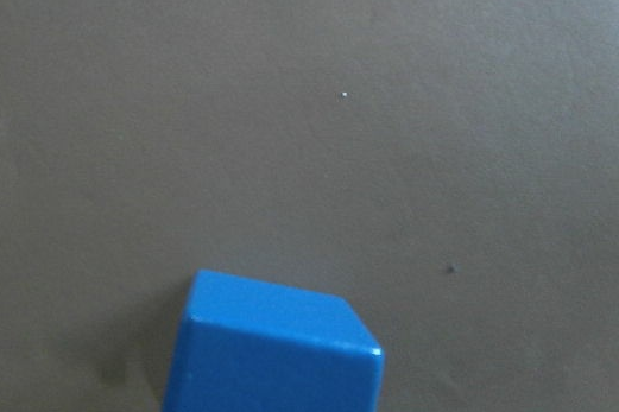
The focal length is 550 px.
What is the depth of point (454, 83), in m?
0.185
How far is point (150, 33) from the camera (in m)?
0.184
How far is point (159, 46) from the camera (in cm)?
18.4
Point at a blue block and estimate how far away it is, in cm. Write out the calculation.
Location: (264, 349)
Edge pixels: (177, 341), (379, 381)
Size in pixels = √((379 - 177)² + (381 - 341)²) = 206 px
Real size ≈ 4.8 cm
Distance = focal length × real size / size in pixels = 550 × 4.8 / 206 = 12.8 cm
